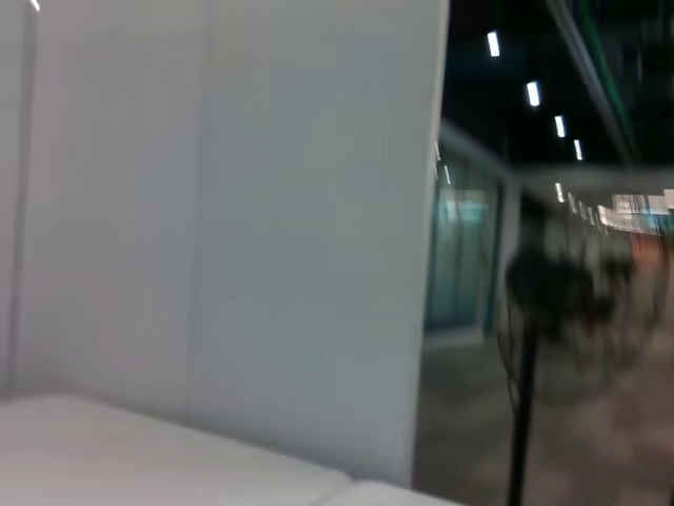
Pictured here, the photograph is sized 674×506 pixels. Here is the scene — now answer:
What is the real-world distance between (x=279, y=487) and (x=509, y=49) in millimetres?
5441

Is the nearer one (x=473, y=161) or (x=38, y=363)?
(x=38, y=363)

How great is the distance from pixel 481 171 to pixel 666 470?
338.9 centimetres

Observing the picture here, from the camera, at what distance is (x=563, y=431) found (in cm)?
372.6

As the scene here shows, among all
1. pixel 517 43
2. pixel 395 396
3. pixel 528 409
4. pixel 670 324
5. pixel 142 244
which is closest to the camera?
pixel 395 396

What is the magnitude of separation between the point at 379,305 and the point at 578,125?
5632mm

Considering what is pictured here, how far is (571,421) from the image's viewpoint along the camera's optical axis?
3992 mm

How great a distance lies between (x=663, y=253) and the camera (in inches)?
193.99

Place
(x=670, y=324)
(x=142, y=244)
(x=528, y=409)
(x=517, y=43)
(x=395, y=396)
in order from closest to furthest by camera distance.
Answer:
(x=395, y=396)
(x=142, y=244)
(x=528, y=409)
(x=670, y=324)
(x=517, y=43)

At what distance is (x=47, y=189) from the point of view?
1.156m

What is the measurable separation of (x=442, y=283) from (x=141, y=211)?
5.090m

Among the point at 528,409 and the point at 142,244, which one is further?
the point at 528,409

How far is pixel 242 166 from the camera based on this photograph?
3.280 ft

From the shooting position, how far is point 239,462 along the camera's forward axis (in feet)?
2.821

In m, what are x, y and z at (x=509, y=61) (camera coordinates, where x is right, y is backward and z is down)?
(1.549, -5.589, -1.681)

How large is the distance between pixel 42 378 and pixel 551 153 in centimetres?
563.8

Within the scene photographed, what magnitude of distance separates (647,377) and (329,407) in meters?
4.707

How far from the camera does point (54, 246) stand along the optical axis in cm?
115.0

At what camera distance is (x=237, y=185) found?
1.005m

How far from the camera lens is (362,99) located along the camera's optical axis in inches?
35.63

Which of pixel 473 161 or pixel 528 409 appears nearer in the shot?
pixel 528 409

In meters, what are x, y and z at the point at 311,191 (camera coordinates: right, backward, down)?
(-0.027, -0.945, -0.096)

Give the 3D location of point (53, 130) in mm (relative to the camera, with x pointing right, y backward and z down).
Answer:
(-492, -1153, -224)
